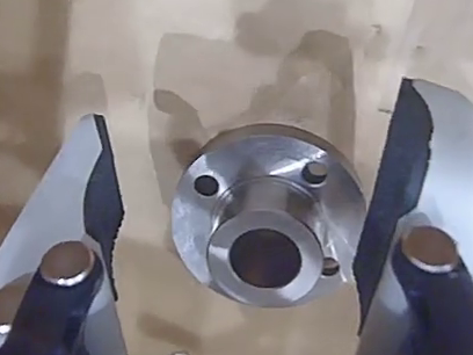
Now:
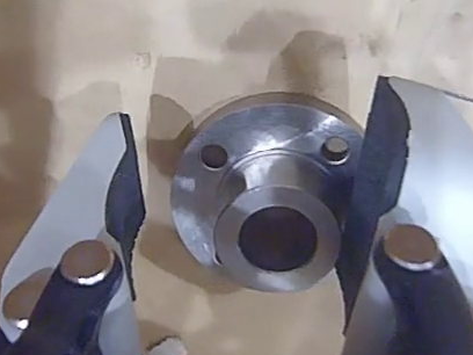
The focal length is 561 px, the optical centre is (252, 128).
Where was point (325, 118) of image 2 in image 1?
[304, 146]
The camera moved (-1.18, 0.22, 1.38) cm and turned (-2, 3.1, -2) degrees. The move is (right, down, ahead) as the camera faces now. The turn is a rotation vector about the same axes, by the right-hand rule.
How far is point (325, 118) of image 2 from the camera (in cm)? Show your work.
Same point in image 1: (304, 146)
Lens distortion: small
Corrected for the turn = (304, 146) rotated by (2, -3.1, 2) degrees = (273, 128)
Parallax in x = 273 - 325 = -52 px
Pixels from centre = 273 - 252 = 21 px
Depth = (focal length * move right - pixels from centre * move ahead) / parallax = (561 * (-1.18) - 21 * 1.38) / (-52) = (-661.98 - 28.98) / (-52) = -690.96 / (-52) = 13.3 cm
